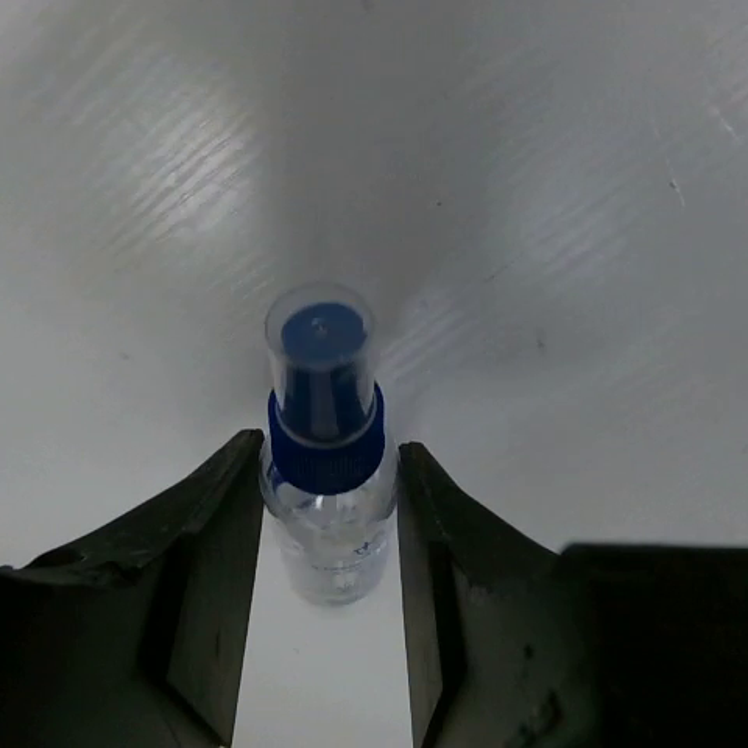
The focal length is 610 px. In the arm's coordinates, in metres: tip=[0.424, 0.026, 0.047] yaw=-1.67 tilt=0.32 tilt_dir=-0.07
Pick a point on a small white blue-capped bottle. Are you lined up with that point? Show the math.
Small white blue-capped bottle: at (329, 455)
Where the gripper would land: (330, 447)
Gap right in the picture ≈ 0.000 m
Gap up in the picture ≈ 0.008 m
Picture right, in the arm's axes = (cos(yaw), sin(yaw)) = (cos(-1.67), sin(-1.67)) = (-0.099, -0.995)
Picture up, in the arm's axes = (-sin(yaw), cos(yaw)) = (0.995, -0.099)
Move = gap right · picture right + gap up · picture up = 0.000 · (-0.099, -0.995) + 0.008 · (0.995, -0.099) = (0.008, -0.001) m
Target = tip + move = (0.424, 0.026) + (0.008, -0.001) = (0.432, 0.025) m
Length of the move = √(0.008² + (-0.001)²) = 0.008 m
Lined up (within 0.02 m)? 0.008 < 0.02, so yes
